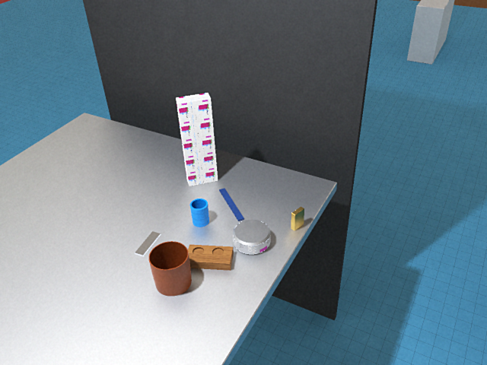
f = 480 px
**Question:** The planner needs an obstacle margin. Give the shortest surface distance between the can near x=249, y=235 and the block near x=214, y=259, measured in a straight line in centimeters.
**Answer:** 1.1

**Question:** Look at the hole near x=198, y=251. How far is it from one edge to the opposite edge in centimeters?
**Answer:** 2.6

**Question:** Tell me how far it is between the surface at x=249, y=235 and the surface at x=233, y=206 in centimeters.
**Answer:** 14.6

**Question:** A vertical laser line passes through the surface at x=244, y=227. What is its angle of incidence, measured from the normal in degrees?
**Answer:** 0

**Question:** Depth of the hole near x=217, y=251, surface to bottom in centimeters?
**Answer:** 0.4

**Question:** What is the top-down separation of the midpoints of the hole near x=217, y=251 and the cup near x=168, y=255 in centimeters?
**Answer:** 11.3

